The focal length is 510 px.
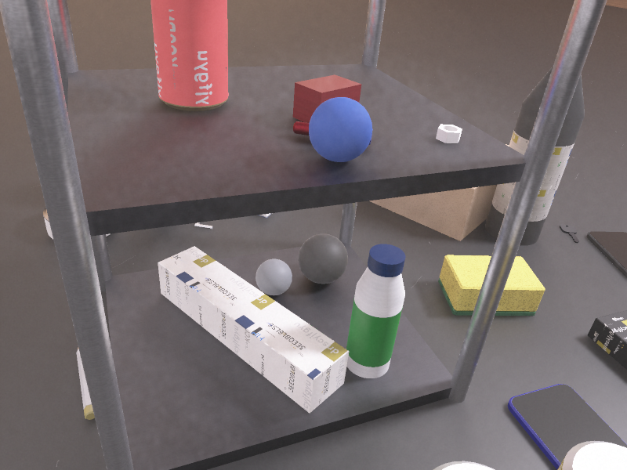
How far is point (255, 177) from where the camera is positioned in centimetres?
29.9

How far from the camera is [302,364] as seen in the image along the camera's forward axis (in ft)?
1.39

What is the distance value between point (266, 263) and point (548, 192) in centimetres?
39.4

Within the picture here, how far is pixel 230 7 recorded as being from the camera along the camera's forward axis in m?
2.16

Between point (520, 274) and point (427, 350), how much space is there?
6.39 inches

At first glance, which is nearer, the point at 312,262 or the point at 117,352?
the point at 117,352

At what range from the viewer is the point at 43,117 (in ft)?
0.70

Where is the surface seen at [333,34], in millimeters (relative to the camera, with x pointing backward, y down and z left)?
(-1863, -734, -73)

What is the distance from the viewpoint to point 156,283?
0.56 meters

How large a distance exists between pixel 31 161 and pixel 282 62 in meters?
0.83

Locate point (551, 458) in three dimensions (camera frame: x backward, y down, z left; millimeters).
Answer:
(-427, 187, -199)

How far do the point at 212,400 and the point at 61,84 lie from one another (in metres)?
0.30

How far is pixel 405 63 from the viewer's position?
1.58 metres

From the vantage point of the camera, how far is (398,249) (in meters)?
0.43

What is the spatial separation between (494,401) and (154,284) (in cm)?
36.9

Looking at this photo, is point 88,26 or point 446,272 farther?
point 88,26

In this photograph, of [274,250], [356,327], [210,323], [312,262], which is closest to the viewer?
[356,327]

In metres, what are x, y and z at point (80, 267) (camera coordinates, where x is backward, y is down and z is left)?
(-0.258, 0.016, 0.118)

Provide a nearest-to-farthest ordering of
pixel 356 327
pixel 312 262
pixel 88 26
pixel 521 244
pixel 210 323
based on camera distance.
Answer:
pixel 356 327 < pixel 210 323 < pixel 312 262 < pixel 521 244 < pixel 88 26

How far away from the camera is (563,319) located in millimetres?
590

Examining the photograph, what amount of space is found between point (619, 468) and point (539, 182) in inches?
7.15

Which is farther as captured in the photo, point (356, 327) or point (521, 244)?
point (521, 244)

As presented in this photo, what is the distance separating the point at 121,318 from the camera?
513 mm
